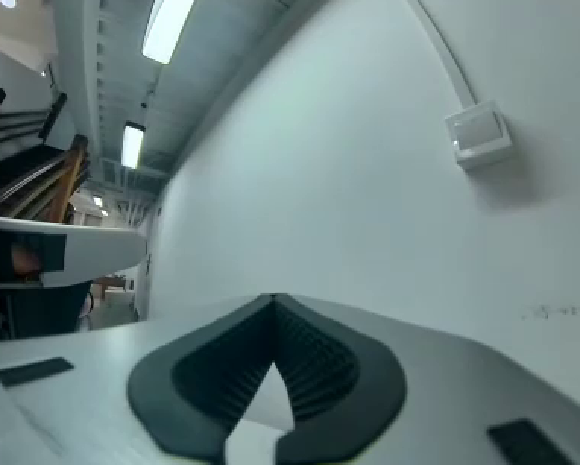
Question: Is pixel [305, 166] in excess of 91 cm from the lens?
Answer: Nope.

Question: Estimate depth: pixel [184, 263]. Tell me briefly.
Answer: Roughly 142.2 cm from the viewpoint.

Question: camera to pixel [275, 26] distance pls
Tell me briefly.
Answer: Approximately 100.9 cm.

